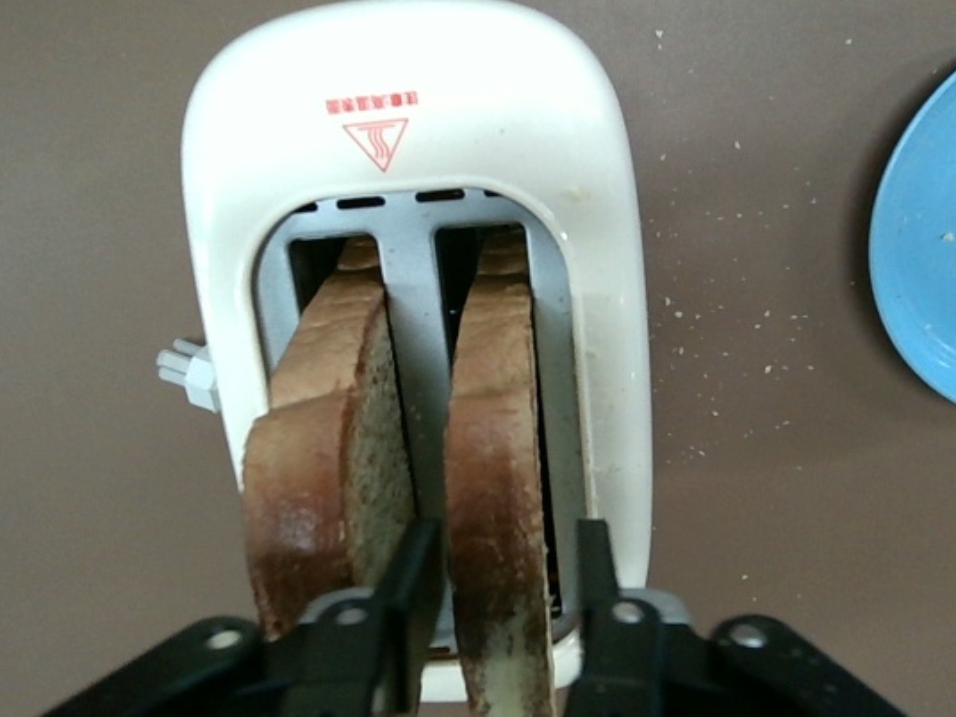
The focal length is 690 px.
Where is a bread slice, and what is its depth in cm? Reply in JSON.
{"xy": [494, 502], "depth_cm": 13.2}
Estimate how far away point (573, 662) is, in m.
0.220
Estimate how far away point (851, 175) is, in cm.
33.8
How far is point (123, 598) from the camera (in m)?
0.411
